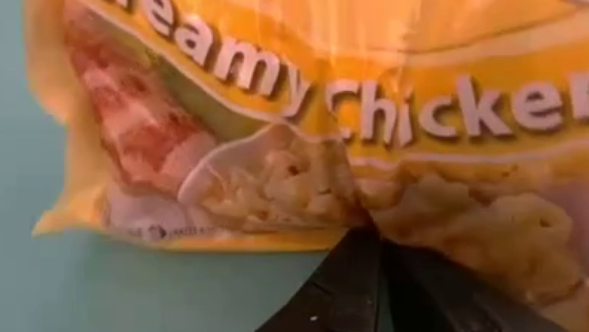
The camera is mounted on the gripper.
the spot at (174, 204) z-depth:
10 cm.
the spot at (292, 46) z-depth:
8 cm.
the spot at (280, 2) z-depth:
8 cm.
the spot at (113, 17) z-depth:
8 cm.
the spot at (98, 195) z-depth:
10 cm.
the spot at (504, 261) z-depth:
8 cm.
